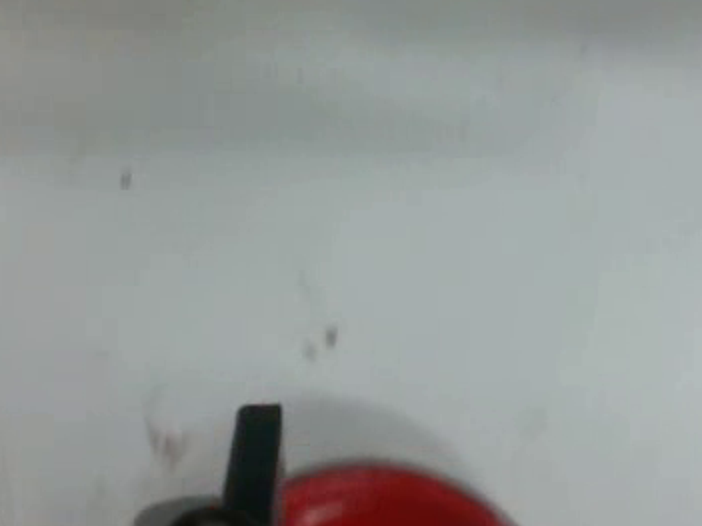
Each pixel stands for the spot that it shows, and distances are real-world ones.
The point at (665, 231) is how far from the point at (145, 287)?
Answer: 0.239 m
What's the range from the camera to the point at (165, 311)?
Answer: 0.534 m
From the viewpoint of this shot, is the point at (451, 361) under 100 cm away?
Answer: yes
